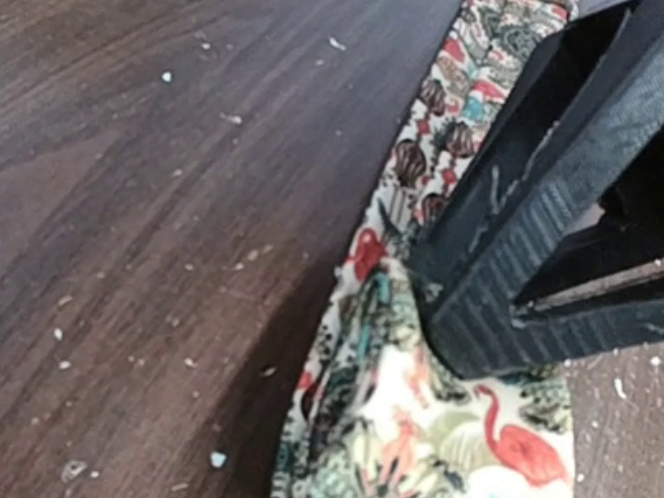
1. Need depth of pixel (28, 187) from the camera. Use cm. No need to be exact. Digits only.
12
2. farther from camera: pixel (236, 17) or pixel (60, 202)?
pixel (236, 17)
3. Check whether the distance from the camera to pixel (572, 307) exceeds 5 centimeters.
yes
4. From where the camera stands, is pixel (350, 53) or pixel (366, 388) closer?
pixel (366, 388)
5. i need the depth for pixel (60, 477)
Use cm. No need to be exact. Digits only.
9
